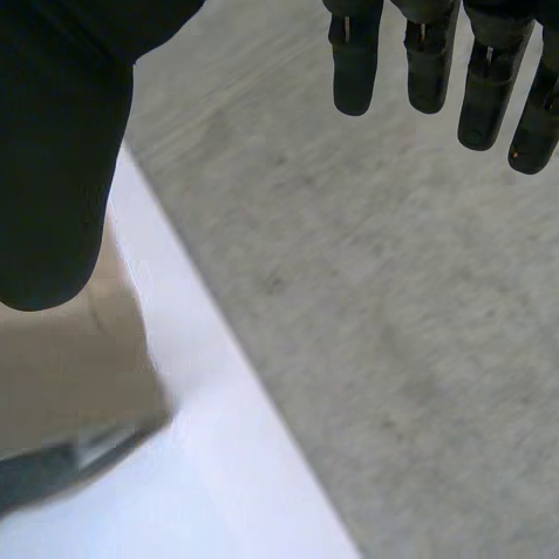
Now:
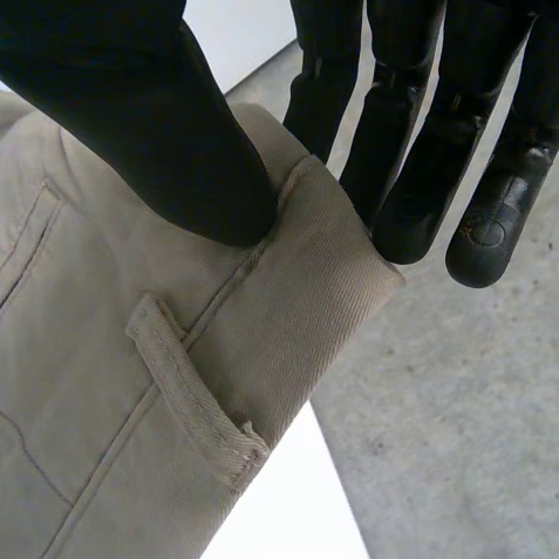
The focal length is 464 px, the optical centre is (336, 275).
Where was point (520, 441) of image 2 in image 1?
[450, 256]
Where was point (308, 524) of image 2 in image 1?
[191, 392]
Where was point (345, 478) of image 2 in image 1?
[236, 326]
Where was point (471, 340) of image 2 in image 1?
[388, 135]
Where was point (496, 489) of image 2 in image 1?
[421, 315]
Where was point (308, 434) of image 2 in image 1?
[179, 278]
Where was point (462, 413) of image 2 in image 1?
[378, 230]
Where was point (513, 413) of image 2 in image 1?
[442, 223]
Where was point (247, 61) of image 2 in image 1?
out of view
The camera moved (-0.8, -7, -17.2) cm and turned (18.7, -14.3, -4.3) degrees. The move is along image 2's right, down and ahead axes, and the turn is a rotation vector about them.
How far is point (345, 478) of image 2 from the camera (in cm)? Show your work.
Same point in image 1: (236, 326)
Lens distortion: small
Corrected for the turn = (236, 326) rotated by (-18.7, 14.3, 4.3) degrees = (341, 484)
Shift in y = 484 - 478 = 6 px, too small to triangulate
Depth by eye ≈ 67.5 cm
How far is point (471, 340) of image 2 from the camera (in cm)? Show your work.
Same point in image 1: (388, 135)
Lens distortion: small
Corrected for the turn = (388, 135) rotated by (-18.7, 14.3, 4.3) degrees = (512, 296)
Shift in y = 296 - 340 = -44 px
Pixels from centre = 296 - 275 = 21 px
Depth = (focal length × move down - pixels from centre × move ahead) / shift = (464 × (-7) - 21 × (-17.2)) / (-44) = (-3248 - (-361.2)) / (-44) = -2886.8 / (-44) = 65.6 cm
